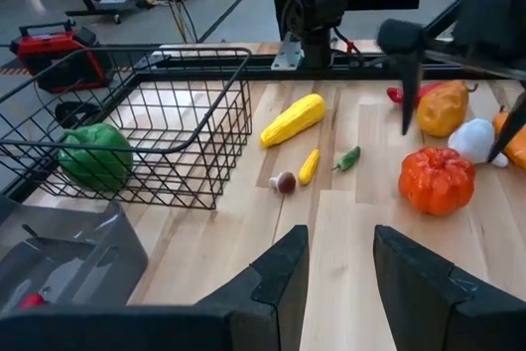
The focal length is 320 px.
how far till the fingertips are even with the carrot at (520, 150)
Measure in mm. approx. 287 millimetres
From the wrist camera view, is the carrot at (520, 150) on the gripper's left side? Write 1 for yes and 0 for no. 0
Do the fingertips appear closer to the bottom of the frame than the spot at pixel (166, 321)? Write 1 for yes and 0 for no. 0
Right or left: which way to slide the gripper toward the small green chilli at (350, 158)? right
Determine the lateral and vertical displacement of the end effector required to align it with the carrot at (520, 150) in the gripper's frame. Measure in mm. right 245 millimetres and down 42 millimetres
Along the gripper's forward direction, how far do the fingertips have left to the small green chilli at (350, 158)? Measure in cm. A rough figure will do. approx. 32 centimetres
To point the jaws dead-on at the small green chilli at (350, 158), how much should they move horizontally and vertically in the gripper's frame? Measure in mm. right 40 millimetres and down 62 millimetres
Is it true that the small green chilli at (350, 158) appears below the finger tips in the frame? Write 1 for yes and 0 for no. 0
